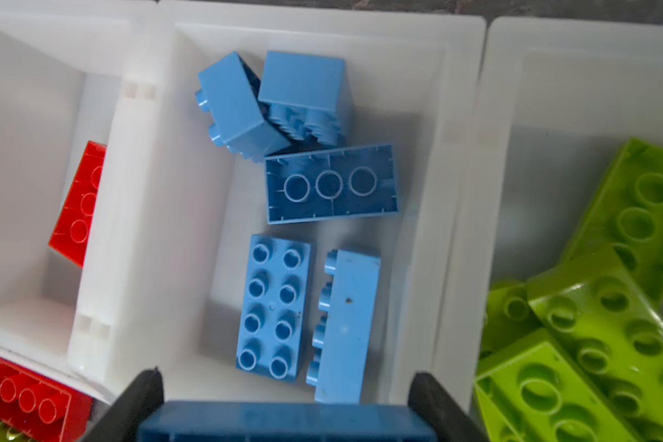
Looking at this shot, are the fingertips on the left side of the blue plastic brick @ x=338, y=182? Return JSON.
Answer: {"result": true}
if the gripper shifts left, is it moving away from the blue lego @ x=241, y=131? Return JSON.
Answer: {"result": false}
